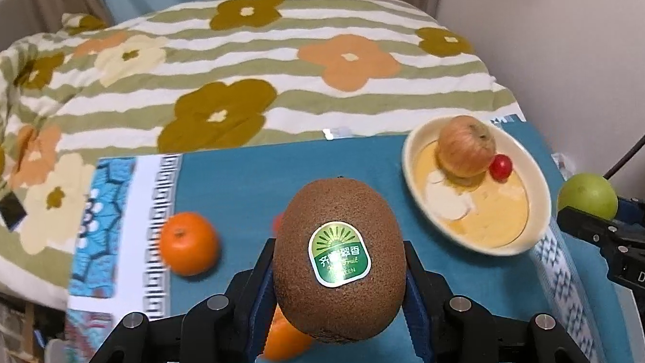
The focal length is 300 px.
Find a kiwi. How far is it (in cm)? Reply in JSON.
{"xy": [332, 308], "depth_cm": 8.1}
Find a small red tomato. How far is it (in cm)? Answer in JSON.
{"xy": [500, 169], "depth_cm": 33.5}
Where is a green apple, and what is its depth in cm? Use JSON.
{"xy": [588, 192], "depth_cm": 15.3}
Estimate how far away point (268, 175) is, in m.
0.323
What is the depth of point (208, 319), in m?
0.067
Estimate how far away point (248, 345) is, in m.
0.065
